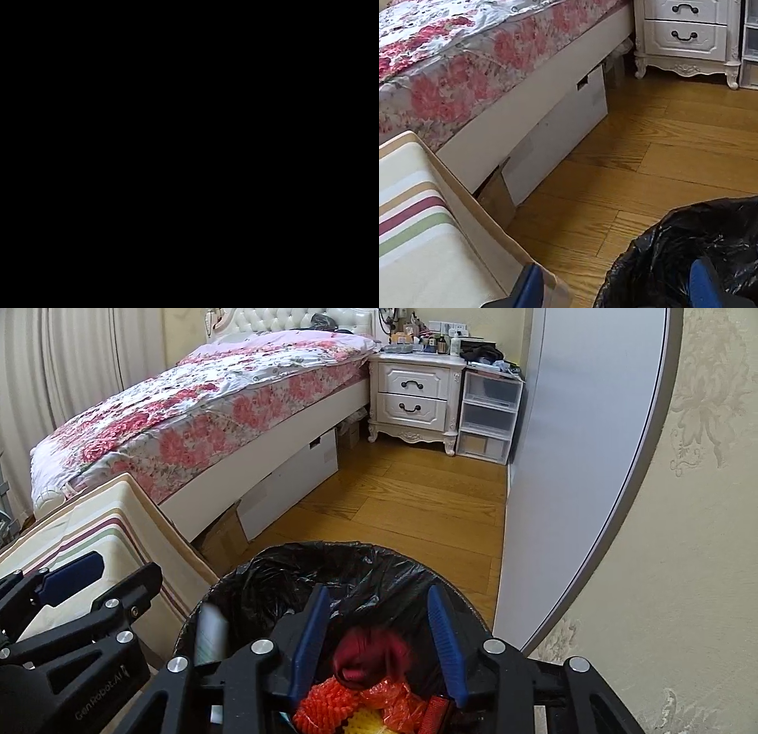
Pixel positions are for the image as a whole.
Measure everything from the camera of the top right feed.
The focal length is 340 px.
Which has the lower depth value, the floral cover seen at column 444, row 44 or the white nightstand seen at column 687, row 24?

The floral cover.

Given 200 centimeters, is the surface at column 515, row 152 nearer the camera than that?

Yep.

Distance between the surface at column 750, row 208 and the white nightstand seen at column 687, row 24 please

Roughly 143.6 centimeters.

